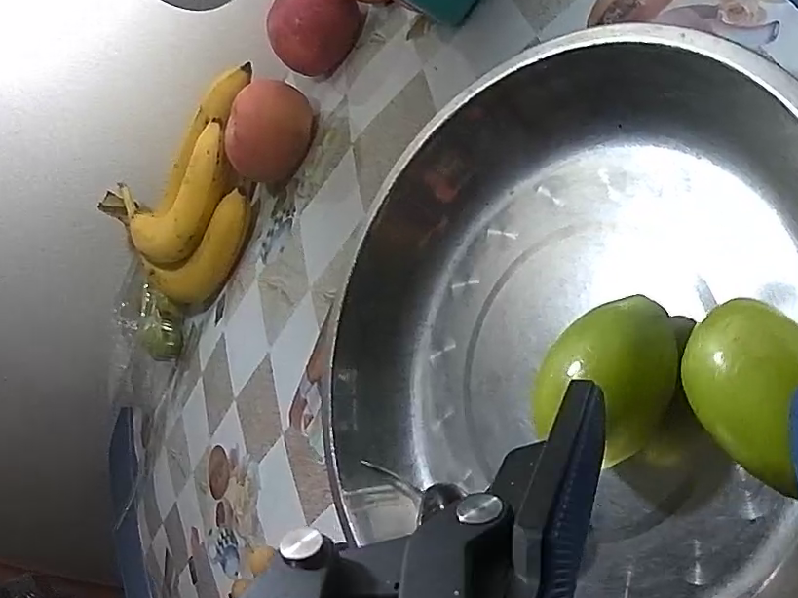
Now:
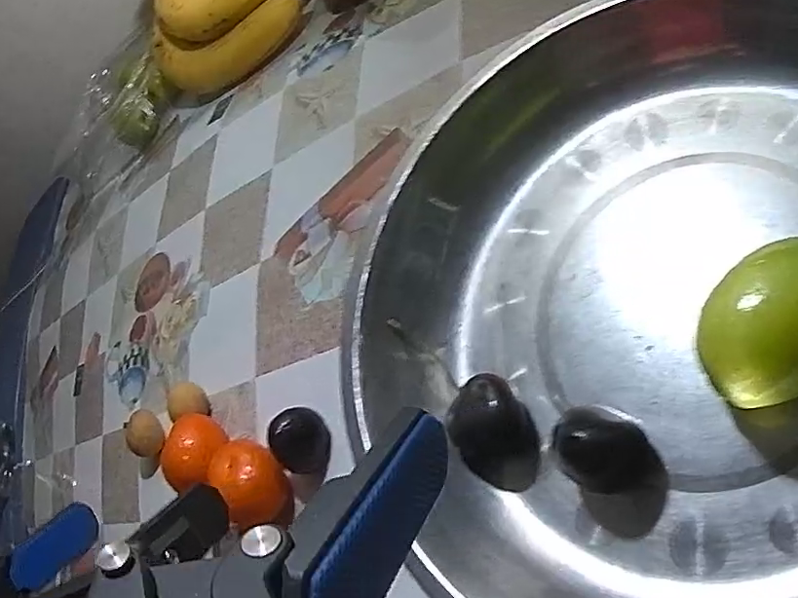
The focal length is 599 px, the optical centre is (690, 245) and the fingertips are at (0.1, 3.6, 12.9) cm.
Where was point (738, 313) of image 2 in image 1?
[569, 382]
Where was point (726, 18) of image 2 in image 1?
[524, 104]
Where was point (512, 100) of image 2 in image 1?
[392, 247]
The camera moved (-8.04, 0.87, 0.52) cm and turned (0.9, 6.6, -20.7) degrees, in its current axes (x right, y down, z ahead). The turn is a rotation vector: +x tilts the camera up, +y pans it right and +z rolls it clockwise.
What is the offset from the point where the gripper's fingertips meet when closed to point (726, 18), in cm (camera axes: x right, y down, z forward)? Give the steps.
In image 1: (524, 104)
Lens distortion: small
Without the rotation = (524, 104) rotated by (-0.9, -6.6, 20.7) degrees = (511, 46)
Parallax in x = 511 - 726 = -215 px
Pixels from centre = 511 - 690 = -179 px
Depth = (focal length × move right - pixels from centre × move ahead) / parallax = (599 × (-8.04) - (-179) × 0.52) / (-215) = (-4815.96 - (-93.08)) / (-215) = -4722.88 / (-215) = 22.0 cm
Right of the camera ≈ 1.4 cm
Down from the camera ≈ -8.8 cm
From the fingertips = (right, down, depth) - fingertips = (1.4, -8.8, 22.0) - (0.1, 3.6, 12.9) = (1.3, -12.4, 9.1) cm
Is that point where the fingertips would close? no
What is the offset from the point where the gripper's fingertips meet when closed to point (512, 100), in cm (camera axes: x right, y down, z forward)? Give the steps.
In image 1: (392, 247)
Lens distortion: too large to triangulate
Estimated depth ≈ 21.6 cm
Right of the camera ≈ -6.8 cm
Down from the camera ≈ -5.5 cm
From the fingertips = (right, down, depth) - fingertips = (-6.8, -5.5, 21.6) - (0.1, 3.6, 12.9) = (-6.9, -9.1, 8.7) cm
Is that point where the fingertips would close? no
